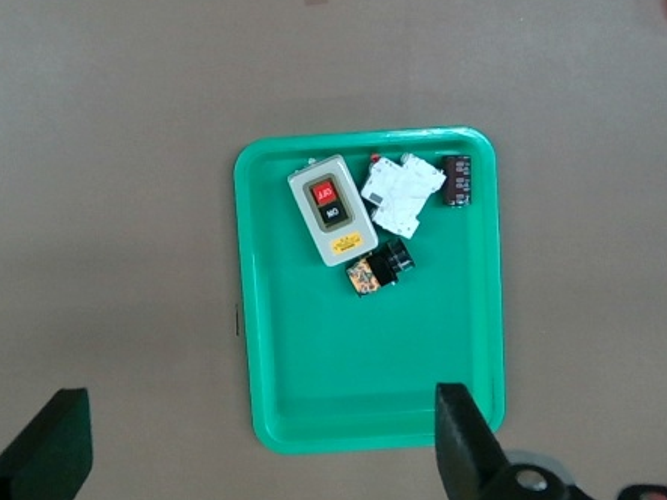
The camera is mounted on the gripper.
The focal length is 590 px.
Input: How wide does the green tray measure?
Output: Around 10 inches across.
